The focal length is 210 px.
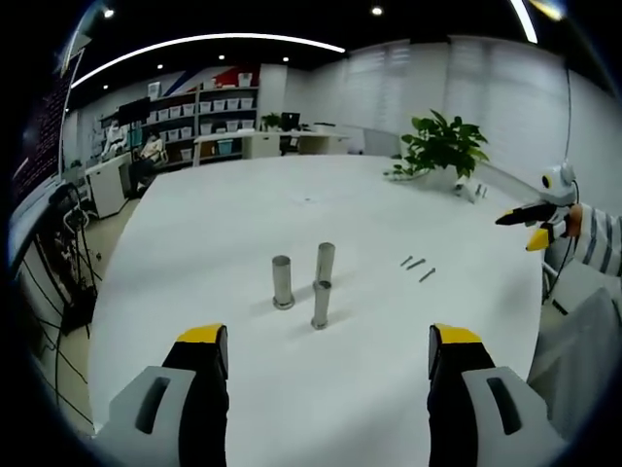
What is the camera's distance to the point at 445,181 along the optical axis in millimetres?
802

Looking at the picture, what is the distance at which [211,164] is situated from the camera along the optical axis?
2.701 feet

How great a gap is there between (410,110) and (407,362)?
3.246m

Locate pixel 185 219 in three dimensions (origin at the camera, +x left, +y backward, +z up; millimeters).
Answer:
(309, -383, 43)

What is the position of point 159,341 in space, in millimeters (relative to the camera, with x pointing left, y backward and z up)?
(185, -156, -115)

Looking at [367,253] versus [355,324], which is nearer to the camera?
[355,324]

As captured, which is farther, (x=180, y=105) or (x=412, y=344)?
(x=180, y=105)

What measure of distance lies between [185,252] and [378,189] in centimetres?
59.1

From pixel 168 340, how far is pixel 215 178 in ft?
2.010

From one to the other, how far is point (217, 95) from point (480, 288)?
5.447 m

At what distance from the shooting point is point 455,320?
227 millimetres

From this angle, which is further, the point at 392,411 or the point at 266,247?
the point at 266,247

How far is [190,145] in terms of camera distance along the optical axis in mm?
3729

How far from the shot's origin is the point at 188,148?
12.211 feet

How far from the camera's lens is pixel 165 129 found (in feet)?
10.420

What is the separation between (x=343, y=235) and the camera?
38.7 centimetres

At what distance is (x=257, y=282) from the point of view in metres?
0.262
